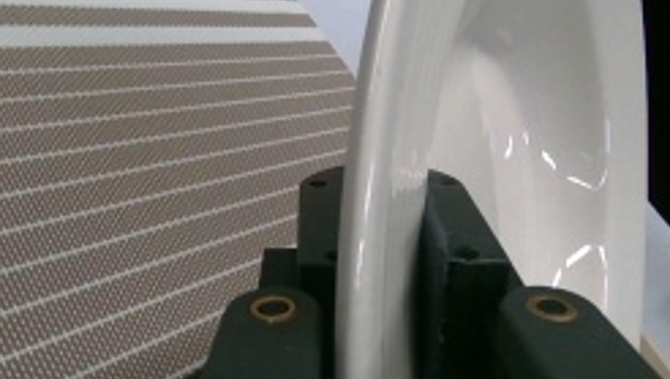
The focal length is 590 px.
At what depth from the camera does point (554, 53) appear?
0.183 metres

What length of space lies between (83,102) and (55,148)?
2.8cm

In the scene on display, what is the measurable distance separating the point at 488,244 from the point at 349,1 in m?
0.370

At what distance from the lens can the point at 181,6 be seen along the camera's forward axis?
11.92 inches

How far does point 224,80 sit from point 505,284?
0.233 m

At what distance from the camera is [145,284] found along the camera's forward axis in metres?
0.199

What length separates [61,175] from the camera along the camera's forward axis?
0.668ft

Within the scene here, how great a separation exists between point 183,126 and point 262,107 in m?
0.052

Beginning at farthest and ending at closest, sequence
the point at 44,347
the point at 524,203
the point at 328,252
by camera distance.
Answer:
the point at 524,203
the point at 44,347
the point at 328,252

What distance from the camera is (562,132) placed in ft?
0.641

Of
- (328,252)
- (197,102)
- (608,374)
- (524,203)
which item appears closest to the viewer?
(608,374)

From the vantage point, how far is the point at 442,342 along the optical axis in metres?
0.081

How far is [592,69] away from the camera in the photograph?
0.616 ft

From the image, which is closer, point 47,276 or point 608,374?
point 608,374

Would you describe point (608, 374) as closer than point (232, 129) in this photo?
Yes

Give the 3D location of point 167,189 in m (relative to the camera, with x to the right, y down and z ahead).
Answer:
(-0.065, 0.000, 0.228)

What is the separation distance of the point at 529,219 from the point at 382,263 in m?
0.129

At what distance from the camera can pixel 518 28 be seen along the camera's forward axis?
17.4 cm

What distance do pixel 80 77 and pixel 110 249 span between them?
79mm

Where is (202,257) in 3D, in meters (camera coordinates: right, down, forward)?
(-0.050, 0.026, 0.220)

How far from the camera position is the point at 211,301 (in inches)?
8.32

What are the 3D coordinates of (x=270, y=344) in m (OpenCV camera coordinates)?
(-0.007, 0.018, 0.068)

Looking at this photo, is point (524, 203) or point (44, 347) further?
point (524, 203)
